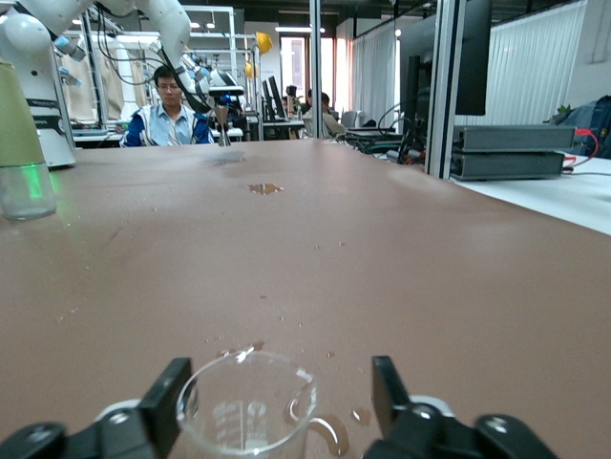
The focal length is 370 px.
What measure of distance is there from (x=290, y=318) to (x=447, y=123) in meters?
0.61

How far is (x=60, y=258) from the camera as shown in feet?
1.40

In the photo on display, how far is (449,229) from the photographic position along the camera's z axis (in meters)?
0.50

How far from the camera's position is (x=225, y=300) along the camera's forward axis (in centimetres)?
32.8

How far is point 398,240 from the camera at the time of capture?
0.46 meters

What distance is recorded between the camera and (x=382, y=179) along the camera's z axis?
84.4cm

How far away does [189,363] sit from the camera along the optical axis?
0.495 feet

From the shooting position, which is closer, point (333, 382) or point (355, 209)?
point (333, 382)

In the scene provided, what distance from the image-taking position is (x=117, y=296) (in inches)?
13.29

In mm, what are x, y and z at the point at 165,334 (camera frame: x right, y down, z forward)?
(-108, 79, 280)

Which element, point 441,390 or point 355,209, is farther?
point 355,209

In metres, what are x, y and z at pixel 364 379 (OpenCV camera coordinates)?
(0.036, 0.093, 0.232)

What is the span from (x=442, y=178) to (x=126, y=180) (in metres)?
0.74

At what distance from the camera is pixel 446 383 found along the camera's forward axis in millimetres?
226

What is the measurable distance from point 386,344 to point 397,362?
2.1 centimetres

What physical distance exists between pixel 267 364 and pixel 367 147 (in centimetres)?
123.8

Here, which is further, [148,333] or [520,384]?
[148,333]
